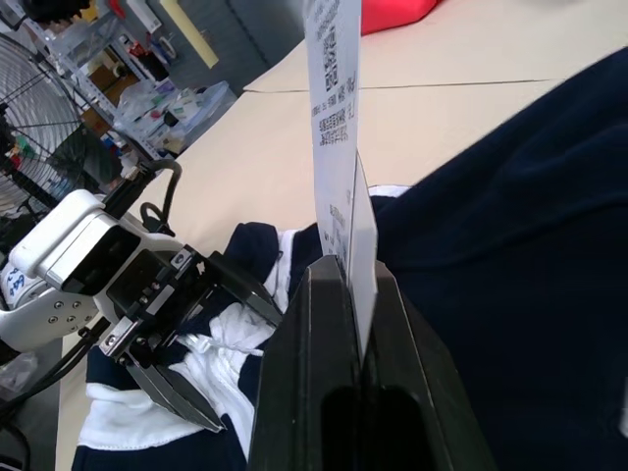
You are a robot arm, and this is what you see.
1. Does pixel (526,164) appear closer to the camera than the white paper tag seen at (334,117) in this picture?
No.
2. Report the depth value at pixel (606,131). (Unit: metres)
0.151 metres.
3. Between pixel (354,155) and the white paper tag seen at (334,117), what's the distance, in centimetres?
1.9 centimetres.
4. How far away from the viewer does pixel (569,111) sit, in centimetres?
17.3 centimetres.
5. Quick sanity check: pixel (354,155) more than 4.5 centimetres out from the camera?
Yes.
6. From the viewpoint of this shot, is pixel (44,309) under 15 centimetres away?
No.
